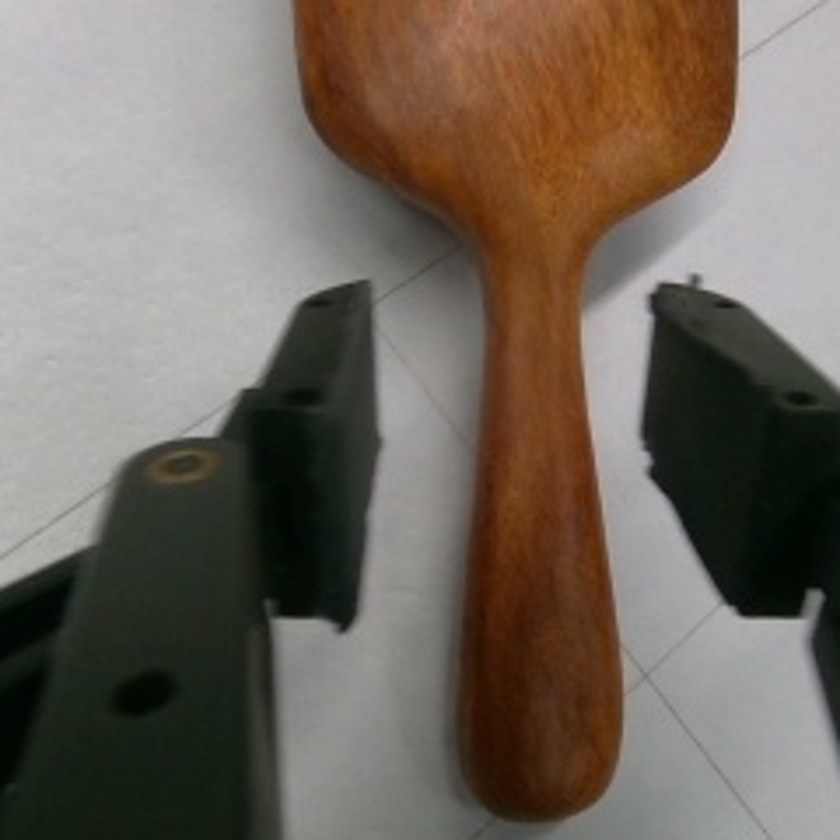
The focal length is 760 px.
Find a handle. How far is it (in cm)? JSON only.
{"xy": [540, 638], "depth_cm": 11.5}
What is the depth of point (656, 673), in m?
0.151
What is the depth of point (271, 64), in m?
0.160
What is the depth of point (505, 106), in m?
0.127
